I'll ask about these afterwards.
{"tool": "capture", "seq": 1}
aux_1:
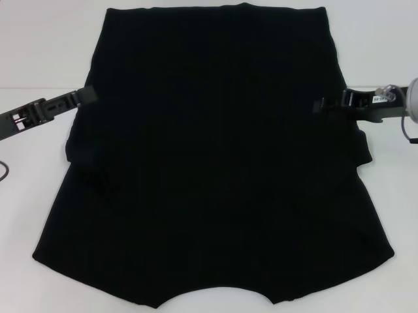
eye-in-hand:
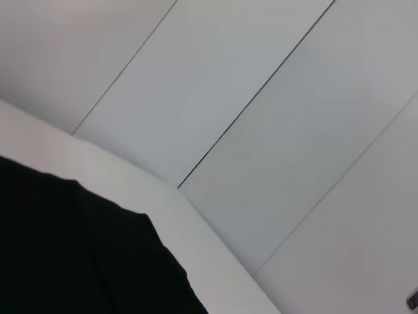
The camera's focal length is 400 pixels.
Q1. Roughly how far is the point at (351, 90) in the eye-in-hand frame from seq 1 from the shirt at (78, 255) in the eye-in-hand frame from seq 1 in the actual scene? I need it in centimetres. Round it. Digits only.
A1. 86

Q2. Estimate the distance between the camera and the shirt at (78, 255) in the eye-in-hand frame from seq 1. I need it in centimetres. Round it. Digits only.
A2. 54

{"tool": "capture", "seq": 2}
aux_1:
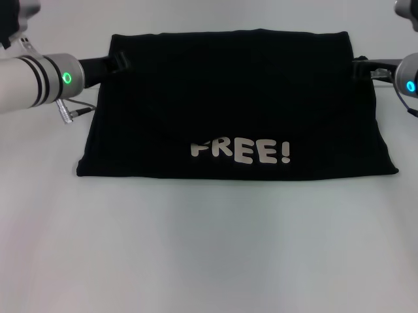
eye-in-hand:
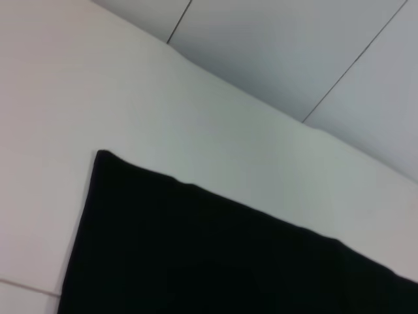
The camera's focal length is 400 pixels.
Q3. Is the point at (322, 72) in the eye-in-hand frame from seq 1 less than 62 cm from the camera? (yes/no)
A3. No.

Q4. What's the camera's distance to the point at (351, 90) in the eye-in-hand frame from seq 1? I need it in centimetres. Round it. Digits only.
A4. 110

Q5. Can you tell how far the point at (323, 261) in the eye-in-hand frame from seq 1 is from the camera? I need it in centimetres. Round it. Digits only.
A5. 100

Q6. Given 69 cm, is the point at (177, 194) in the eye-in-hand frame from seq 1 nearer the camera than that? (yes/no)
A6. No.

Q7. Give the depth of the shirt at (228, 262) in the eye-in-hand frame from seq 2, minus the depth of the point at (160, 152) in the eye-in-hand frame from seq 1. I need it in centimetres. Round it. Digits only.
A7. -83

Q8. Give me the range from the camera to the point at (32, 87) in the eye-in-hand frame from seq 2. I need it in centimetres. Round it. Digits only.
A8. 43

